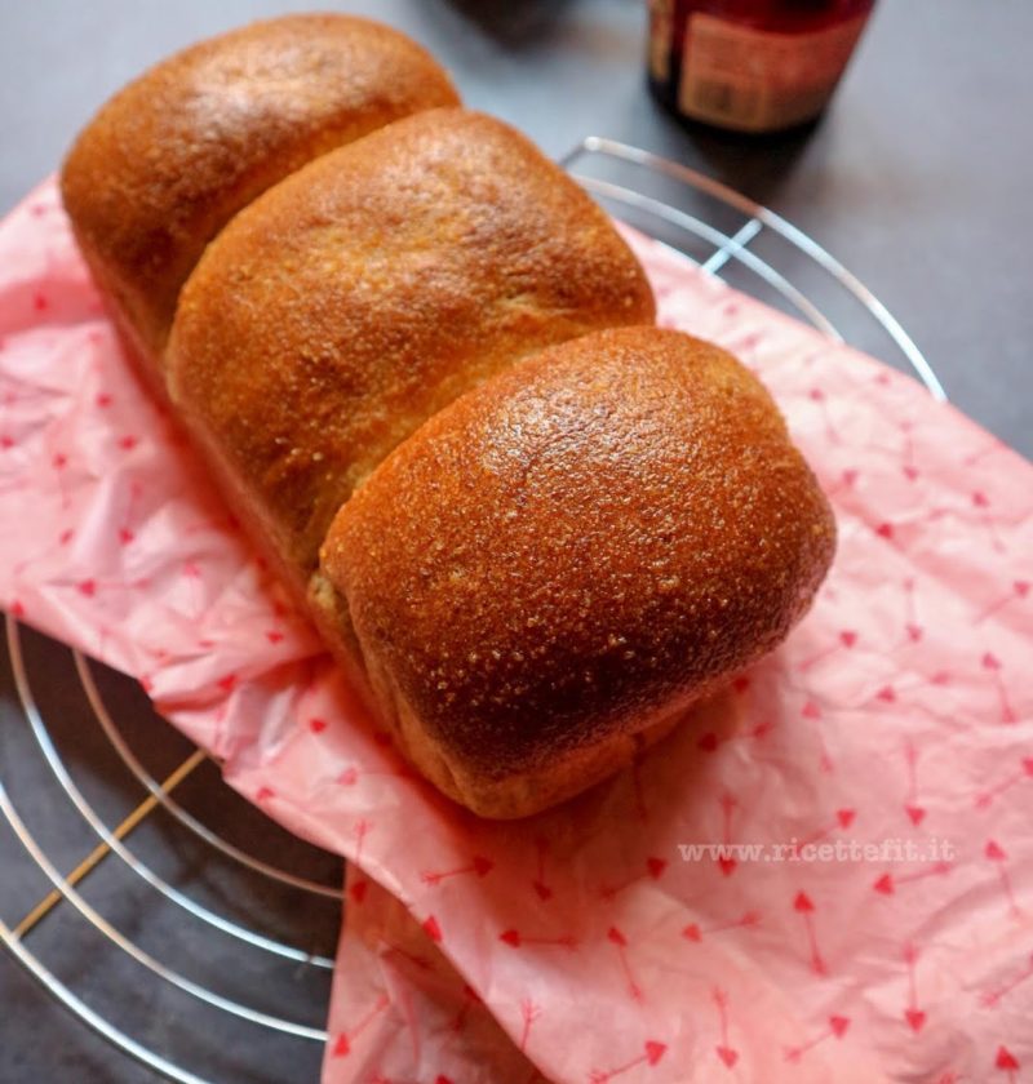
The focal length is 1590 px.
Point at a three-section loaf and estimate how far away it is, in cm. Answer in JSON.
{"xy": [443, 403], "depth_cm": 38.0}
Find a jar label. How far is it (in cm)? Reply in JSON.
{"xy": [761, 72], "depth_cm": 51.0}
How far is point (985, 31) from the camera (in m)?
0.585
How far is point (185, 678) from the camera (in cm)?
41.5
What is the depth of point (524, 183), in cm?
39.6
